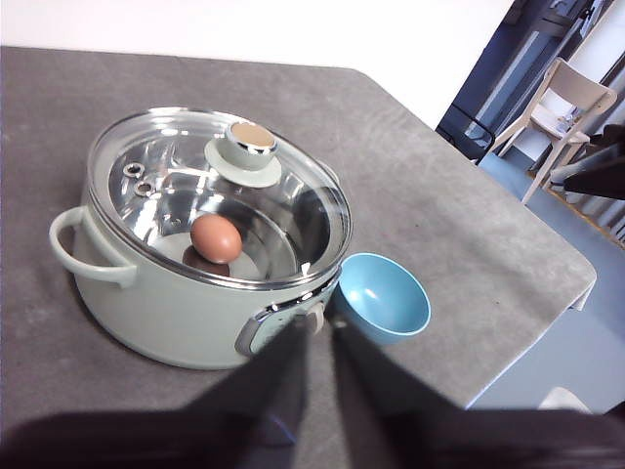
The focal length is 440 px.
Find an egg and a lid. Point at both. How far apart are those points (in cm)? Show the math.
Egg: at (216, 238), depth ≈ 42.8 cm
Lid: at (168, 166), depth ≈ 41.9 cm
Offset across the image ≈ 8.1 cm
Depth offset = 42.8 − 41.9 = 0.9 cm
Straight-line distance = √(offset across the image² + depth offset²) = √(8.1² + 0.9²) = 8.1 cm
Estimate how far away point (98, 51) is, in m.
0.75
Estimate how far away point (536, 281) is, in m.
0.76
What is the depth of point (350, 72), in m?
1.17
